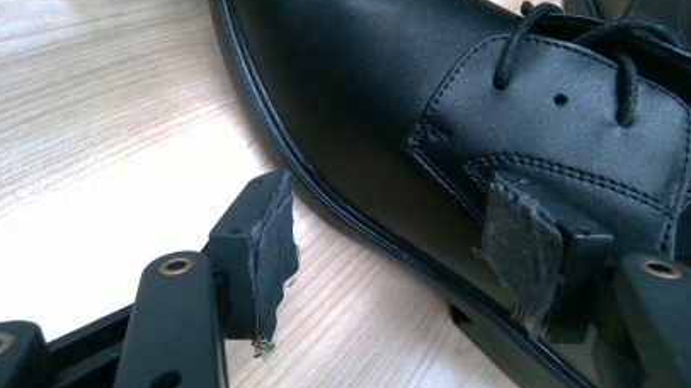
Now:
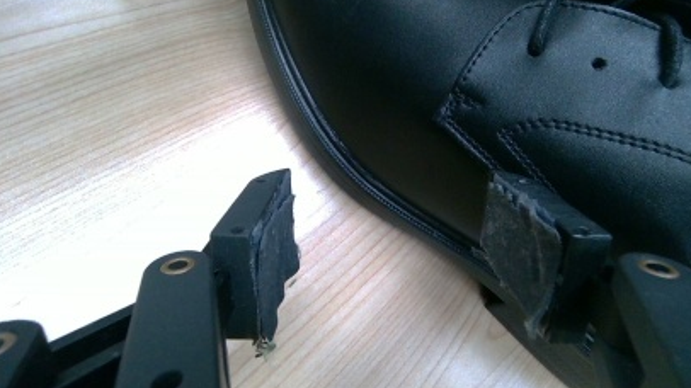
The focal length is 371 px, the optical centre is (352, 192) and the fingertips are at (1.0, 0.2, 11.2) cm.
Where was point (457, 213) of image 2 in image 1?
[424, 238]
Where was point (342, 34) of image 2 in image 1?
[310, 58]
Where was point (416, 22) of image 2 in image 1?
[383, 48]
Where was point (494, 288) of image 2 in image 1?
[462, 306]
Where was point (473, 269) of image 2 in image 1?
[442, 289]
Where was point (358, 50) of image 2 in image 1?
[325, 74]
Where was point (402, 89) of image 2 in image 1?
[370, 116]
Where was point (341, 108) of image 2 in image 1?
[309, 130]
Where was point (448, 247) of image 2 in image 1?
[417, 268]
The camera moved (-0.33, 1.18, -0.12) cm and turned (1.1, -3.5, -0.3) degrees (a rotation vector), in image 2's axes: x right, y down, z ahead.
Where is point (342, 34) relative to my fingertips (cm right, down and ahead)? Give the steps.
Same point in image 1: (310, 58)
Lens distortion: small
Without the rotation = (310, 58) rotated by (-1.1, 3.5, 0.3) degrees = (334, 66)
Parallax in y = 66 - 34 = 32 px
Pixels from centre = 66 - 192 = -126 px
Depth = (focal length * move down - pixels from centre * move ahead) / parallax = (371 * 1.18 - (-126) * (-0.12)) / 32 = (437.78 - 15.12) / 32 = 422.66 / 32 = 13.2 cm
Right of the camera = (x - centre x) * depth / focal length = (342 - 352) * 13.2 / 371 = -0.4 cm
Down from the camera = (y - centre y) * depth / focal length = (34 - 192) * 13.2 / 371 = -5.6 cm
Offset = (right, down, depth) - fingertips = (-0.4, -5.6, 13.2) - (1.0, 0.2, 11.2) = (-1.4, -5.8, 2.0) cm
Between the fingers? no
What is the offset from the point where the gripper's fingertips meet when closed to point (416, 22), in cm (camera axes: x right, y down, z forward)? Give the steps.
Same point in image 1: (383, 48)
Lens distortion: small
Without the rotation = (383, 48) rotated by (-1.1, 3.5, 0.3) degrees = (406, 55)
Parallax in y = 55 - 22 = 33 px
Pixels from centre = 55 - 192 = -137 px
Depth = (focal length * move down - pixels from centre * move ahead) / parallax = (371 * 1.18 - (-137) * (-0.12)) / 33 = (437.78 - 16.44) / 33 = 421.34 / 33 = 12.8 cm
Right of the camera = (x - centre x) * depth / focal length = (416 - 352) * 12.8 / 371 = 2.2 cm
Down from the camera = (y - centre y) * depth / focal length = (22 - 192) * 12.8 / 371 = -5.9 cm
Offset = (right, down, depth) - fingertips = (2.2, -5.9, 12.8) - (1.0, 0.2, 11.2) = (1.2, -6.1, 1.6) cm
Between the fingers? no
